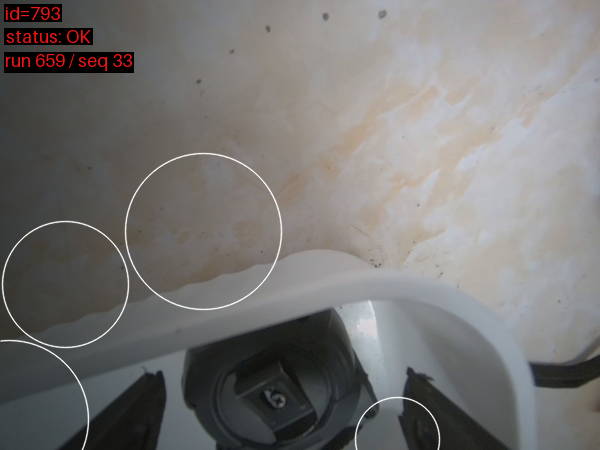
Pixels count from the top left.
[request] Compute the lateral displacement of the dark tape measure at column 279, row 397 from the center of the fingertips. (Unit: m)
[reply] right 0.002 meters
